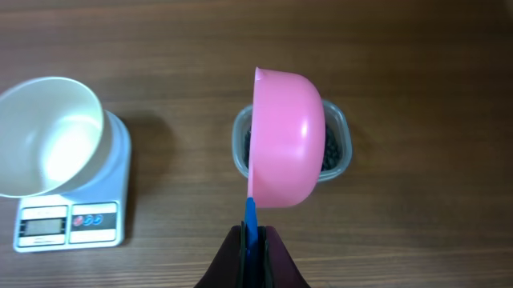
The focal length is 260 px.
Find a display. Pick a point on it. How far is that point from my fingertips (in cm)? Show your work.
Where the fingertips would meet: pixel (253, 238), depth ≈ 9.5 cm
Display: pixel (46, 226), depth ≈ 37.1 cm
Ahead = object depth - fingertip depth = 37.1 - 9.5 = 27.6 cm
Right of the fingertips ≈ -29.9 cm
Down from the fingertips ≈ 8.6 cm
Straight-line distance = √(ahead² + right² + down²) = √(27.6² + (-29.9)² + 8.6²) = 41.6 cm
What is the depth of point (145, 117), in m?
0.452
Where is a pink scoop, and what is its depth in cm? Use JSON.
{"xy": [287, 121], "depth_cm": 10.6}
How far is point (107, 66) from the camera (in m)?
0.489
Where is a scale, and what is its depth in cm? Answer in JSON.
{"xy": [74, 219], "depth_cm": 37.4}
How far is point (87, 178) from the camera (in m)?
0.343
